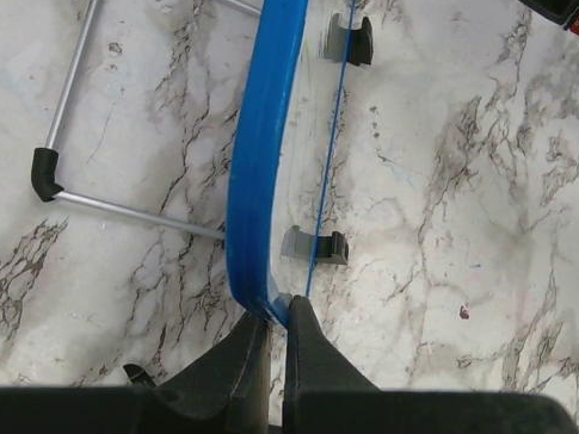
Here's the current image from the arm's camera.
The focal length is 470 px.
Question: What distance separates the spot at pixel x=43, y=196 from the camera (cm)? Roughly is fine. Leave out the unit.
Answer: 23

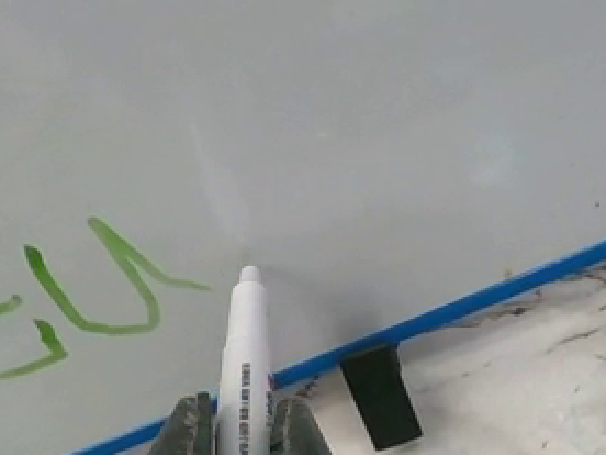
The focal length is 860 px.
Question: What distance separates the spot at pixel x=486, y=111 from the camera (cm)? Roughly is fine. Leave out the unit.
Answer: 19

